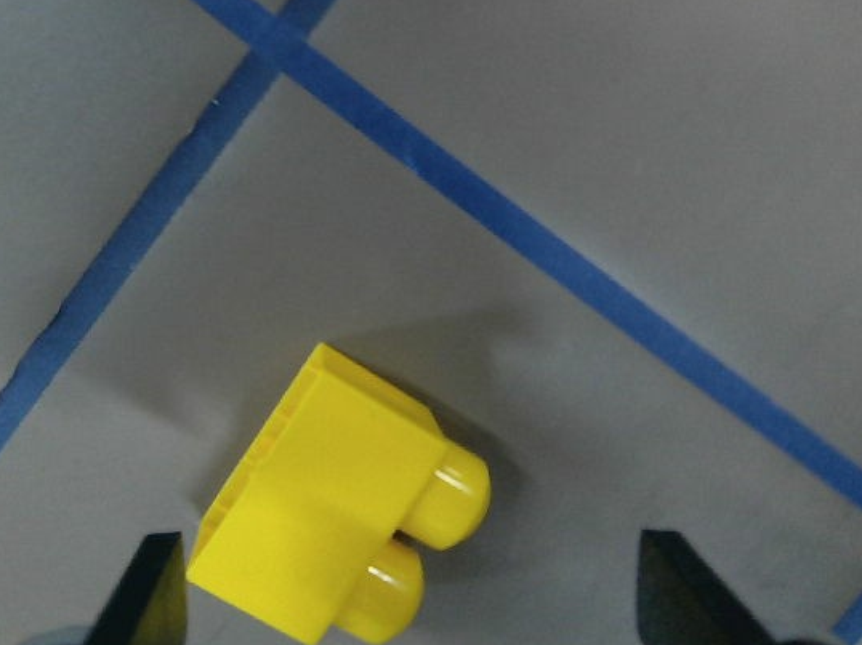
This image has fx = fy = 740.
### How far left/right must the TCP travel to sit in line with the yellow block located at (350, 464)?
Roughly 14 mm to the left.

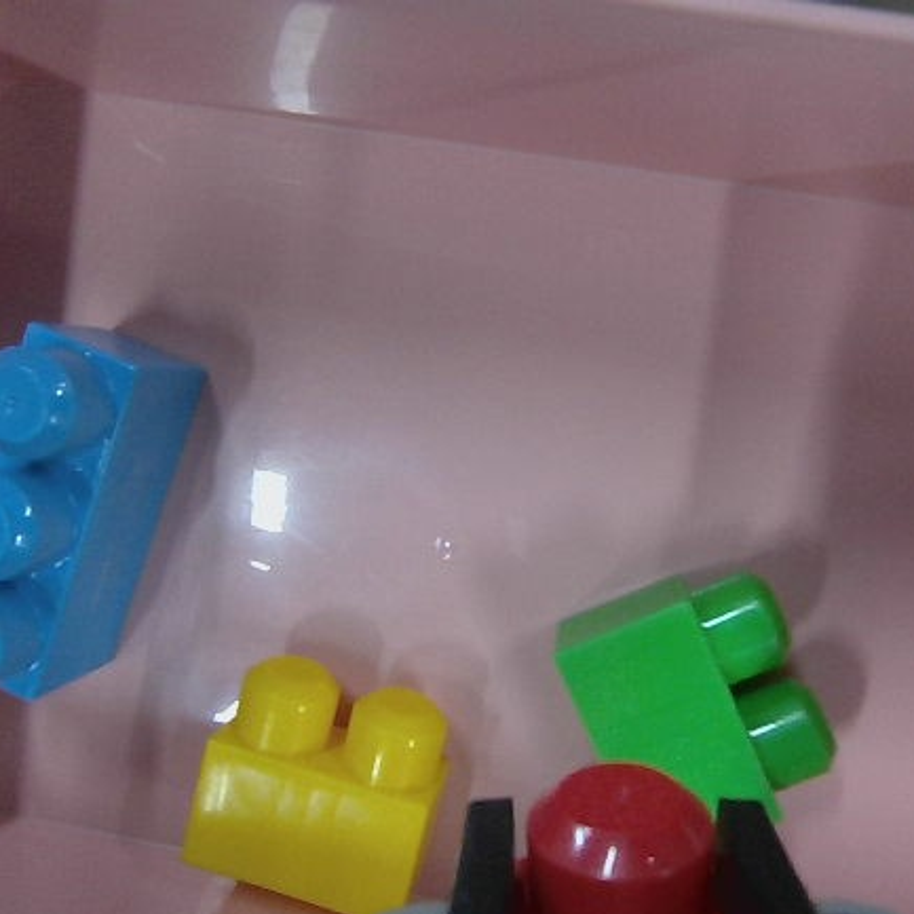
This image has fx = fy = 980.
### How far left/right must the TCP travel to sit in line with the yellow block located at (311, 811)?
Roughly 74 mm to the left.

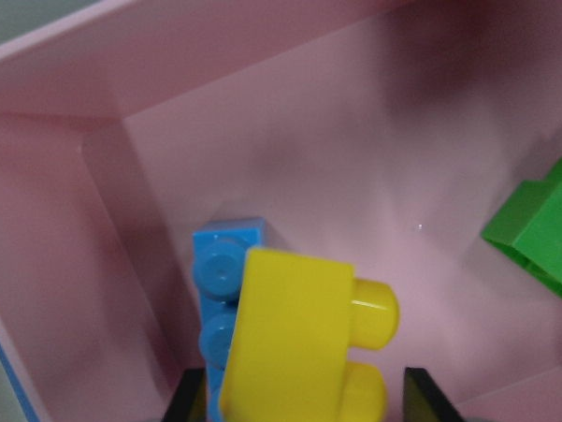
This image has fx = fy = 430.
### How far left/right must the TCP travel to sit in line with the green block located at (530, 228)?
Roughly 110 mm to the right.

